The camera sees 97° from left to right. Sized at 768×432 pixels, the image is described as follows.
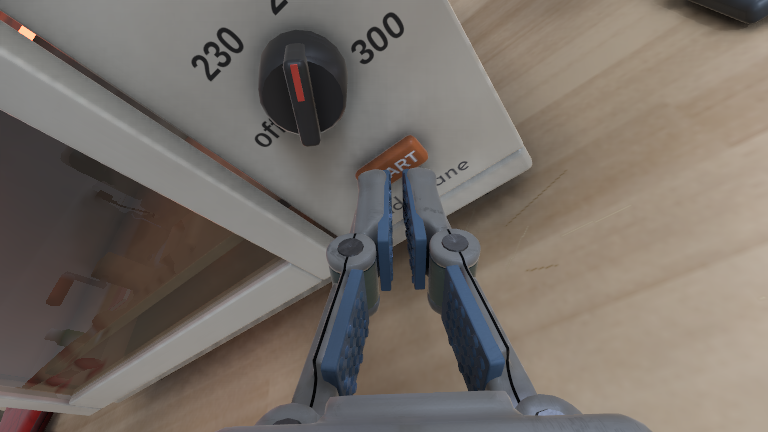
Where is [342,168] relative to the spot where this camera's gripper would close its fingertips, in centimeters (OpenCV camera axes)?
(-2.5, -2.1, 2.6)

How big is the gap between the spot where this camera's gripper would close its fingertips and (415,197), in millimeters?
16

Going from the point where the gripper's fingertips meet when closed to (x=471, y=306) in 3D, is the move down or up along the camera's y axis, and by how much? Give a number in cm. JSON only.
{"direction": "down", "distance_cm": 2.3}

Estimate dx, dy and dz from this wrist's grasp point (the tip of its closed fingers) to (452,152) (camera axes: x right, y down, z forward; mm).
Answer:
(27, -29, 29)

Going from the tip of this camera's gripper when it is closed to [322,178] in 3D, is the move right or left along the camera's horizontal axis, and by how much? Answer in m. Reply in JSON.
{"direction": "left", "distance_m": 0.035}

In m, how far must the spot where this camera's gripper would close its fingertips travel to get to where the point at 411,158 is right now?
0.032

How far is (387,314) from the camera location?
0.704ft

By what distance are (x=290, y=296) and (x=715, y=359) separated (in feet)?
0.639

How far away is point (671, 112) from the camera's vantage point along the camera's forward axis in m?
0.171

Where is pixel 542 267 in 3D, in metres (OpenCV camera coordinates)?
(0.079, 0.026, 0.171)

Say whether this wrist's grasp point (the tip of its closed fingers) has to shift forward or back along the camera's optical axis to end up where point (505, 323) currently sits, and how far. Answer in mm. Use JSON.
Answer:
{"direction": "forward", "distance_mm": 32}

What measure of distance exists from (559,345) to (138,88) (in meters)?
0.196

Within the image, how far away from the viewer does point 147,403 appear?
1.103 feet

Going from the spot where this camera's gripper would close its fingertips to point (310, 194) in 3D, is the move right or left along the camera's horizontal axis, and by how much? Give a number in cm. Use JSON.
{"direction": "left", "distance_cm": 4.2}

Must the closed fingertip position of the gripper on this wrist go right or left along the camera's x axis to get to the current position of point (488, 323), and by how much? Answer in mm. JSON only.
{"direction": "right", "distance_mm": 19}

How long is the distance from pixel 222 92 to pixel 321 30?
4.4 cm

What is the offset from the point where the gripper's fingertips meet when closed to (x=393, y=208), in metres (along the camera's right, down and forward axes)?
(-0.001, -0.003, 0.050)

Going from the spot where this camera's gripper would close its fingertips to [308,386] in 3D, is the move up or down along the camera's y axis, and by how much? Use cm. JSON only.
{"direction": "down", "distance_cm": 3.9}

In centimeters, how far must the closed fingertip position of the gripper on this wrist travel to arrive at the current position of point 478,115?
5.9

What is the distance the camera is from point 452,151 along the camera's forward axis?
165 millimetres
